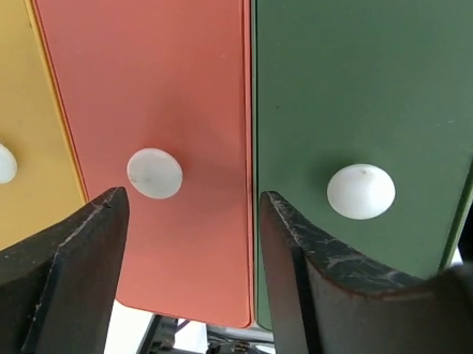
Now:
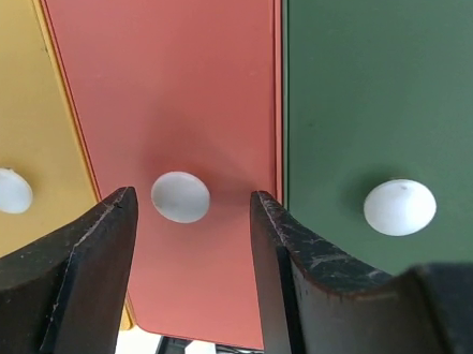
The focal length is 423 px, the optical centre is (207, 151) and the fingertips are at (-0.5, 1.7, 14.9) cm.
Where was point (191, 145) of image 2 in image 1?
[165, 123]
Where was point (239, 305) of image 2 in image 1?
[217, 281]
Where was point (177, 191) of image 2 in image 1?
[151, 167]
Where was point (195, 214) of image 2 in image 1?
[169, 190]
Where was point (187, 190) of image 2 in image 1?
[161, 167]
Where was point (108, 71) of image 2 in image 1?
[87, 49]
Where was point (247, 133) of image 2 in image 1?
[217, 113]
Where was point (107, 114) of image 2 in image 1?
[87, 90]
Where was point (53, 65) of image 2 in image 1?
[36, 41]
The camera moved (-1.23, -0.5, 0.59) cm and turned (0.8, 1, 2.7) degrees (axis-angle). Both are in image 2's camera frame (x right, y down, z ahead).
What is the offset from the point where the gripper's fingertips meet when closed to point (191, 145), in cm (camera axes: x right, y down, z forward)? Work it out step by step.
Match in image 1: (165, 123)
Lens distortion: small
Corrected for the turn = (165, 123) rotated by (-0.8, -1, -2.7) degrees = (156, 131)
Parallax in x = 156 - 191 = -35 px
Pixels from centre = 156 - 207 = -51 px
Depth = (focal length * move right - pixels from centre * move ahead) / parallax = (423 * (-1.23) - (-51) * 0.59) / (-35) = (-520.29 - (-30.09)) / (-35) = -490.2 / (-35) = 14.0 cm
Right of the camera = (x - centre x) * depth / focal length = (191 - 207) * 14.0 / 423 = -0.5 cm
Down from the camera = (y - centre y) * depth / focal length = (145 - 151) * 14.0 / 423 = -0.2 cm
Offset = (right, down, depth) - fingertips = (-0.5, -0.2, 14.0) - (-0.5, 1.7, 14.9) = (0.0, -1.9, -0.9) cm
Would the fingertips close on that exact spot? no
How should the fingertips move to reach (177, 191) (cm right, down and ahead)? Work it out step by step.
Match in image 1: (151, 167)
Lens distortion: small
Corrected for the turn = (151, 167) rotated by (-0.8, -1, -2.7) degrees = (144, 176)
Parallax in x = 144 - 177 = -33 px
Pixels from centre = 144 - 207 = -63 px
Depth = (focal length * move right - pixels from centre * move ahead) / parallax = (423 * (-1.23) - (-63) * 0.59) / (-33) = (-520.29 - (-37.17)) / (-33) = -483.12 / (-33) = 14.6 cm
Right of the camera = (x - centre x) * depth / focal length = (177 - 207) * 14.6 / 423 = -1.0 cm
Down from the camera = (y - centre y) * depth / focal length = (191 - 151) * 14.6 / 423 = 1.4 cm
Offset = (right, down, depth) - fingertips = (-1.0, 1.4, 14.6) - (-0.5, 1.7, 14.9) = (-0.5, -0.3, -0.3) cm
Would the fingertips close on that exact spot? yes
